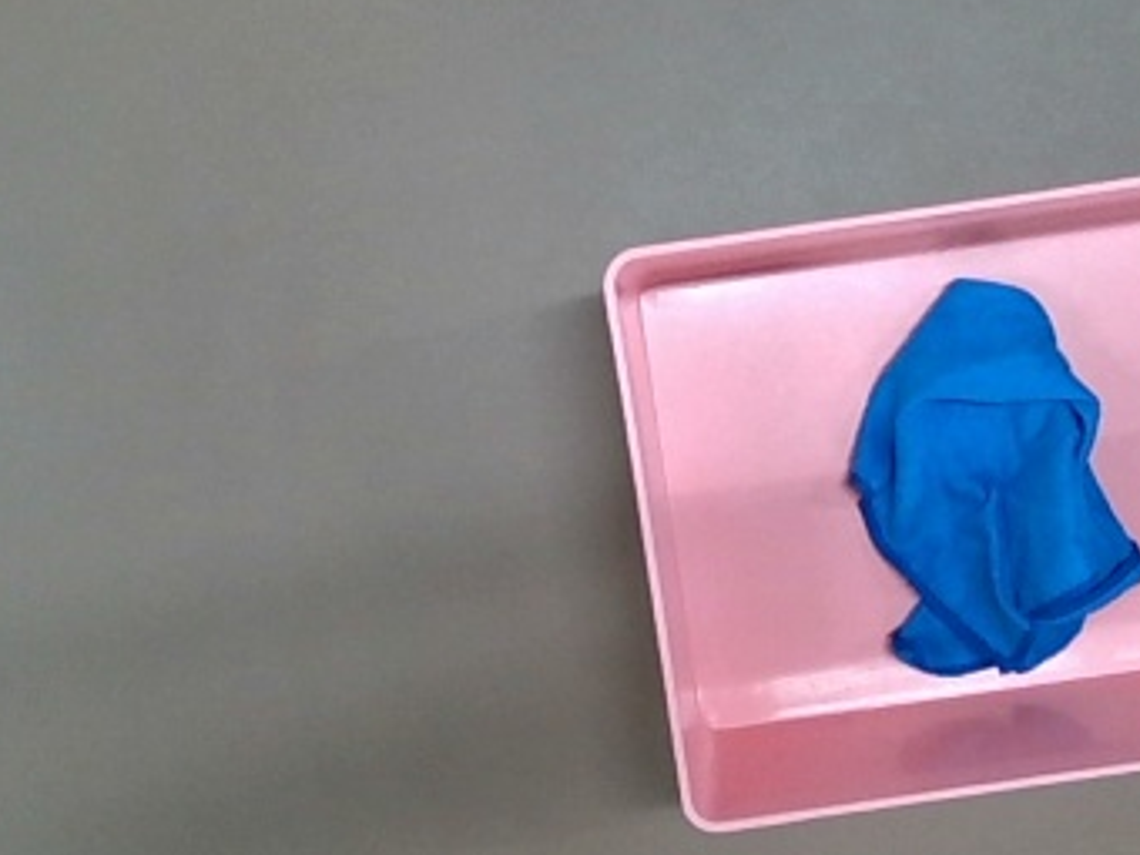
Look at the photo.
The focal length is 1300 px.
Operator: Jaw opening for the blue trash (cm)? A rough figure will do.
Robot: 11 cm
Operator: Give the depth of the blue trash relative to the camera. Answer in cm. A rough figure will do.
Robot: 60 cm
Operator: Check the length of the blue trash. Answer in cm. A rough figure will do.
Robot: 17 cm
